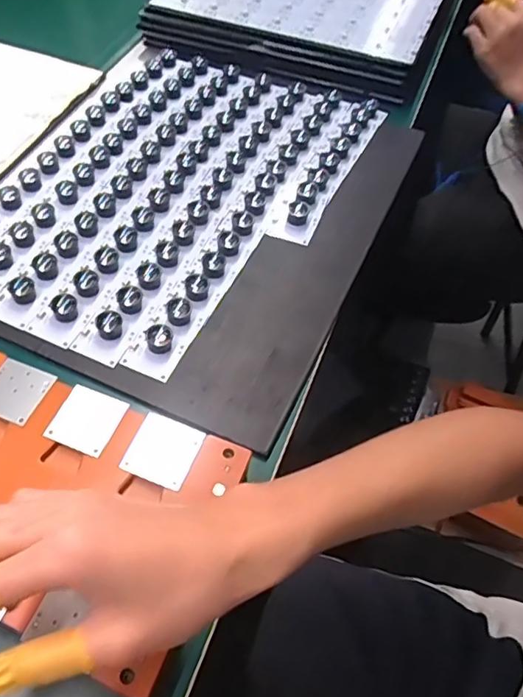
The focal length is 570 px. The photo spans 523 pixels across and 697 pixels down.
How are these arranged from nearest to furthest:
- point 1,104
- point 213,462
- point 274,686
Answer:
point 213,462, point 274,686, point 1,104

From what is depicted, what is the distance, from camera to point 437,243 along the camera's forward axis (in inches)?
36.94

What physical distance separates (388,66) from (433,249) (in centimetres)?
29.5

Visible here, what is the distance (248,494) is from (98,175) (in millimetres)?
437

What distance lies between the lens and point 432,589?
52.1cm

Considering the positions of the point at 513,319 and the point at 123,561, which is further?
the point at 513,319

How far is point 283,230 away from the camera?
0.590m

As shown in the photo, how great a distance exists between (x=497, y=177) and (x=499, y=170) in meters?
0.017

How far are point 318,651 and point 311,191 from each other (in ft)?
1.421

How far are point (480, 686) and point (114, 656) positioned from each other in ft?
1.151

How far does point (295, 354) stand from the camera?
1.599 feet

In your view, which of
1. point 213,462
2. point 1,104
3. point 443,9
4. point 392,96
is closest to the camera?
point 213,462

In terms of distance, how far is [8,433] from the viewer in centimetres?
37.4

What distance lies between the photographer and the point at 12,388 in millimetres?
396

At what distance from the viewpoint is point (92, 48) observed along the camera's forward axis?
136.4 cm

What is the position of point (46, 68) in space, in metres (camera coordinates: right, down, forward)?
(-0.272, -0.348, 0.709)

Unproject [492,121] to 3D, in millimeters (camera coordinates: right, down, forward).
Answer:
(405, -401, 1109)

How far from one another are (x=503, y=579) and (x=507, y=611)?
42.0 centimetres

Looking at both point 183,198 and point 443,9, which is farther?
point 443,9

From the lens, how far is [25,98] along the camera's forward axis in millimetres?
667

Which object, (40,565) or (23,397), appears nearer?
(40,565)

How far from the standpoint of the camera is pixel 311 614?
0.457 m

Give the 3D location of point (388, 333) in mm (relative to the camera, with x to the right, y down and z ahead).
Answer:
(251, -25, 1193)
